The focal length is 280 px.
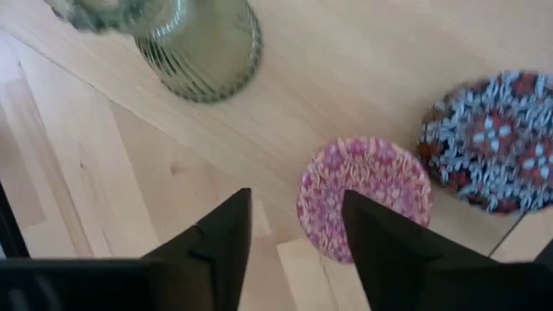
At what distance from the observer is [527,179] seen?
0.394 feet

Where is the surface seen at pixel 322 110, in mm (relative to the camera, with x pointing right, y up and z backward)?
(27, 26, -167)

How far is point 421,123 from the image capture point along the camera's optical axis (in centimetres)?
16.1

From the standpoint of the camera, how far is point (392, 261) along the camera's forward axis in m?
0.072

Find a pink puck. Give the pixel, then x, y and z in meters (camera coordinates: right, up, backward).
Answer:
(373, 173), at (0.045, -0.008, -0.132)

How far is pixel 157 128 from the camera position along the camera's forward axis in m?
0.180

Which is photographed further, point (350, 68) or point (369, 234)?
point (350, 68)

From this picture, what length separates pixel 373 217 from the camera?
0.266 ft

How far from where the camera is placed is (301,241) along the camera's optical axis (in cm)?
33.0

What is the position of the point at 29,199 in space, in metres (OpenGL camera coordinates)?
(-0.328, -0.058, -0.370)

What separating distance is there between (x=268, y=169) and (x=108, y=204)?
0.280 m

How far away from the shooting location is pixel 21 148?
14.21 inches

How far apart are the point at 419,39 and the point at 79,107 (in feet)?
1.219

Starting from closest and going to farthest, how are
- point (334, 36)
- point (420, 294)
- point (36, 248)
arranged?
point (420, 294) < point (334, 36) < point (36, 248)

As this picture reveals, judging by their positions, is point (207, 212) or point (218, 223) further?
point (207, 212)

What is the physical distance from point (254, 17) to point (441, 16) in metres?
0.103

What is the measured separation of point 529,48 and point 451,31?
0.133ft

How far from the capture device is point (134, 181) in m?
0.346

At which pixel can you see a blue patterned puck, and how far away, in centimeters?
(493, 137), 11.9 centimeters
